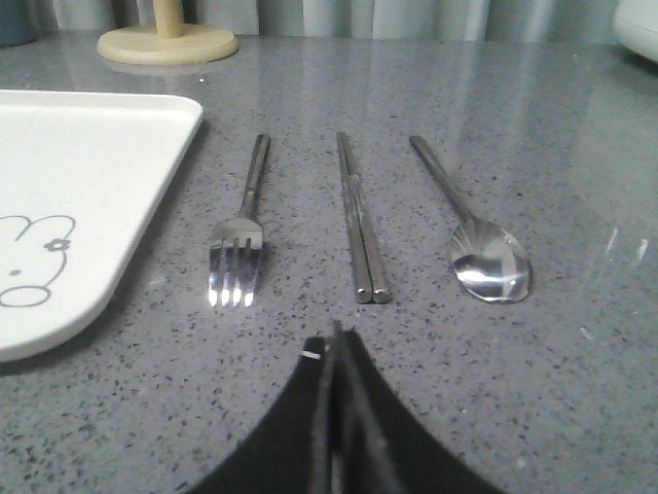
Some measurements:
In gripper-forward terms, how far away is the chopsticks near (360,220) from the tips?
15.5 centimeters
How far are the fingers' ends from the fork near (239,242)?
12.6 centimeters
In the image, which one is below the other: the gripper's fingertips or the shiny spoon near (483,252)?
the gripper's fingertips
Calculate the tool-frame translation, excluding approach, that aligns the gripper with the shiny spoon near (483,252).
7.5 centimeters to the right / 2.6 centimeters down
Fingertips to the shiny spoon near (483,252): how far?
15.8 centimeters
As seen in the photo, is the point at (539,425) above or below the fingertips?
below
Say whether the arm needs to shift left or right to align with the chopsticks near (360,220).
right
